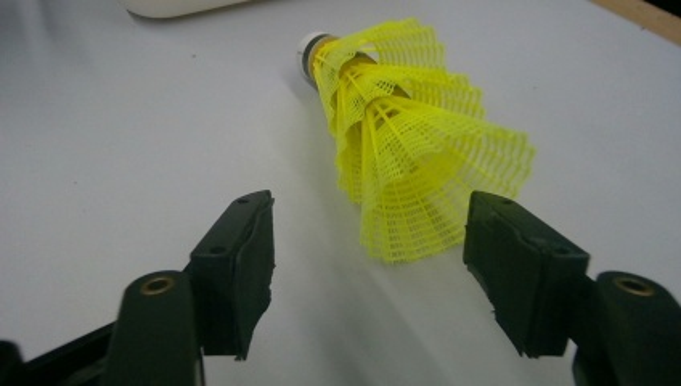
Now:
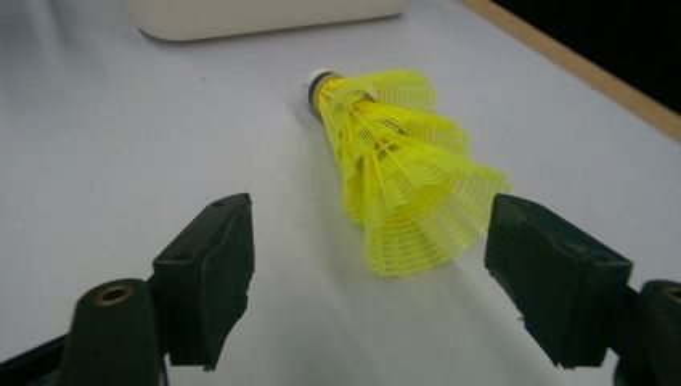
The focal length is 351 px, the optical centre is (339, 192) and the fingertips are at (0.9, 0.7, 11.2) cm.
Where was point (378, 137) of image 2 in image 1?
[375, 102]
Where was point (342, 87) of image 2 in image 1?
[337, 49]
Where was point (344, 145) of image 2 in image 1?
[338, 115]
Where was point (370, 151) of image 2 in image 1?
[365, 120]
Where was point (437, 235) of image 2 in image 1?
[452, 212]
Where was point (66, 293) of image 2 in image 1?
[65, 290]
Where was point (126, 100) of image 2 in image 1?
[112, 86]
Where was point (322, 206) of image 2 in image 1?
[321, 187]
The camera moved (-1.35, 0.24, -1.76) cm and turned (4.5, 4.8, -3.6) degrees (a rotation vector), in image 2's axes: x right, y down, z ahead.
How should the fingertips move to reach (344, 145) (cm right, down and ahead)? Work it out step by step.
In image 1: (338, 115)
Lens distortion: small
Without the rotation = (338, 115) rotated by (-4.5, -4.8, 3.6) degrees = (313, 142)
Shift in x = 313 - 344 = -31 px
Pixels from centre = 313 - 339 = -26 px
Depth = (focal length * move right - pixels from centre * move ahead) / shift = (351 * (-1.35) - (-26) * (-1.76)) / (-31) = (-473.85 - 45.76) / (-31) = -519.61 / (-31) = 16.8 cm
Right of the camera = (x - centre x) * depth / focal length = (344 - 339) * 16.8 / 351 = 0.2 cm
Down from the camera = (y - centre y) * depth / focal length = (145 - 192) * 16.8 / 351 = -2.2 cm
Offset = (right, down, depth) - fingertips = (0.2, -2.2, 16.8) - (0.9, 0.7, 11.2) = (-0.7, -2.9, 5.6) cm
Between the fingers? no
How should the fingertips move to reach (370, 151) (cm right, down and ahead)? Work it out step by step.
In image 1: (365, 120)
Lens distortion: small
Without the rotation = (365, 120) rotated by (-4.5, -4.8, 3.6) degrees = (339, 149)
Shift in x = 339 - 370 = -31 px
Pixels from centre = 339 - 339 = 0 px
Depth = (focal length * move right - pixels from centre * move ahead) / shift = (351 * (-1.35) - 0 * (-1.76)) / (-31) = (-473.85 - 0) / (-31) = -473.85 / (-31) = 15.3 cm
Right of the camera = (x - centre x) * depth / focal length = (370 - 339) * 15.3 / 351 = 1.4 cm
Down from the camera = (y - centre y) * depth / focal length = (151 - 192) * 15.3 / 351 = -1.8 cm
Offset = (right, down, depth) - fingertips = (1.4, -1.8, 15.3) - (0.9, 0.7, 11.2) = (0.5, -2.5, 4.1) cm
Between the fingers? no
